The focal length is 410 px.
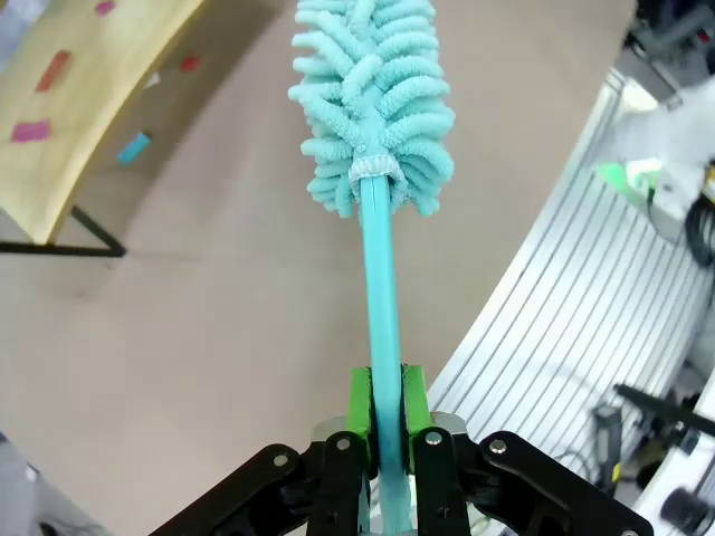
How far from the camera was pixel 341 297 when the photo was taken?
1.489ft

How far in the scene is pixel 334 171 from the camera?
0.449 feet

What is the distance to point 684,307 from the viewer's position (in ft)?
2.09

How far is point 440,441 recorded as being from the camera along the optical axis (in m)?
0.10

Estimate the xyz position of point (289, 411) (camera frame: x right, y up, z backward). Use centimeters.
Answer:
(-8.6, -15.9, -45.3)

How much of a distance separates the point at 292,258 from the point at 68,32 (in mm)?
354

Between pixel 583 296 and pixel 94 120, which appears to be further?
pixel 583 296

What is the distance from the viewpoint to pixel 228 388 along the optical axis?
448 millimetres

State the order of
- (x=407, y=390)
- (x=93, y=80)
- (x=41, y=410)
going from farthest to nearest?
(x=41, y=410), (x=93, y=80), (x=407, y=390)

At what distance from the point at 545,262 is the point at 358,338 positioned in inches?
13.97

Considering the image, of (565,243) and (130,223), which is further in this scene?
(565,243)

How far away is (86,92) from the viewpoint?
27.5 cm

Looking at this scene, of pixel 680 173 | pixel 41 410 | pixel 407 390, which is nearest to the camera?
pixel 407 390

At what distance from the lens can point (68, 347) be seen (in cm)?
43.3

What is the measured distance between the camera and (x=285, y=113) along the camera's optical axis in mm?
445

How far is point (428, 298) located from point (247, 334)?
21.1cm

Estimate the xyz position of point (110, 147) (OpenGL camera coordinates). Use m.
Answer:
(-0.326, 0.164, -0.433)

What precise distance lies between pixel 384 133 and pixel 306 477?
0.350ft

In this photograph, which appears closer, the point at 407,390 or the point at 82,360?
the point at 407,390

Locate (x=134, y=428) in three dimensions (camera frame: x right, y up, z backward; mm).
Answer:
(-296, -197, -441)

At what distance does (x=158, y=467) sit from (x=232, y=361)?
0.19 m

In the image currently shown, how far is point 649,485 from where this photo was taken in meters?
0.54

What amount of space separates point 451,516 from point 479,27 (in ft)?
1.82
